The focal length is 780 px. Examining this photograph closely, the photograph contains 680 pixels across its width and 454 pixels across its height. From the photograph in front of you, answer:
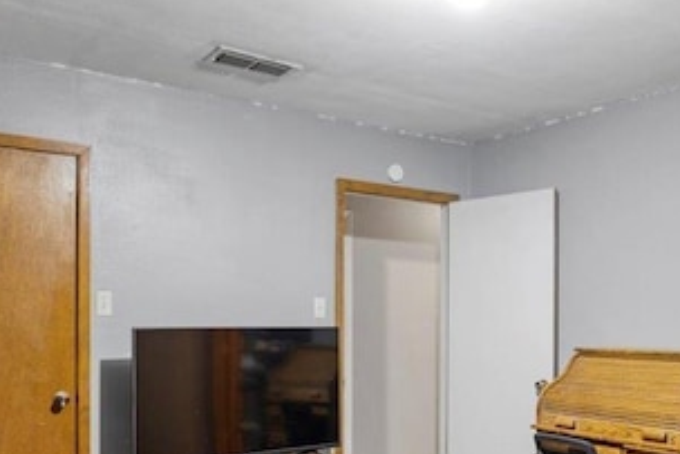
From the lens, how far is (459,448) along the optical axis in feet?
16.0

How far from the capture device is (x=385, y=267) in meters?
6.24

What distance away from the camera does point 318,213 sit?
461 cm

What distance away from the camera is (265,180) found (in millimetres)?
4445

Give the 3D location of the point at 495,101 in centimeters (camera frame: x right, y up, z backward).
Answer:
(86, 67, -427)

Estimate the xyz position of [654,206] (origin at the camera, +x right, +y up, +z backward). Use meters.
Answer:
(1.66, 0.11, -3.99)

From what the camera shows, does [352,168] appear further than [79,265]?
Yes

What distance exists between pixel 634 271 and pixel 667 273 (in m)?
0.21

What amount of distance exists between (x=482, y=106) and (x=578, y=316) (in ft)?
4.32

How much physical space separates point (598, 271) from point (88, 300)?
2689mm

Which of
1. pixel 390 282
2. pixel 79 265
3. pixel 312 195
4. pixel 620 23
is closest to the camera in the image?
pixel 620 23

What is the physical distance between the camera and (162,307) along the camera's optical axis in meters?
4.06

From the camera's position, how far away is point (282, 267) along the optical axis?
446 centimetres

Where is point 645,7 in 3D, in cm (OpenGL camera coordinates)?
(117, 83, -296)

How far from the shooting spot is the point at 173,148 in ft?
13.7

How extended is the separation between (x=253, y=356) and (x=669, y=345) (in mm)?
2144

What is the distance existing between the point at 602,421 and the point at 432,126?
2.16 meters

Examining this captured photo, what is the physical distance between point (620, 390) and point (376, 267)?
288 cm

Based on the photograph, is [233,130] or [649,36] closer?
[649,36]

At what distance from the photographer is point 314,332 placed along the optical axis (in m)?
4.18

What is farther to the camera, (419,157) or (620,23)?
(419,157)

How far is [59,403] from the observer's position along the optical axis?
12.3 ft

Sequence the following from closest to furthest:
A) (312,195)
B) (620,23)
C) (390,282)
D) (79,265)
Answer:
(620,23) < (79,265) < (312,195) < (390,282)
